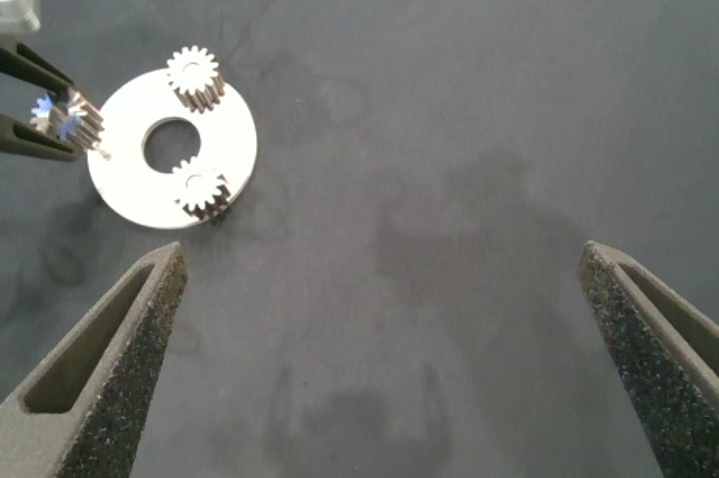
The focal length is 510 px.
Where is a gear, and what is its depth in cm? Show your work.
Pixel: (194, 78)
Opposite edges: (172, 87), (218, 71)
Size in pixels = sqrt((218 - 172)**2 + (87 - 71)**2) = 49 px
Physical size ~ 3.7 cm
Depth = focal length * physical size / size in pixels = 510 * 3.7 / 49 = 38.5 cm
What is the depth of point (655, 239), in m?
0.387
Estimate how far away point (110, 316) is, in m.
0.098
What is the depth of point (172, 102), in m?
0.415
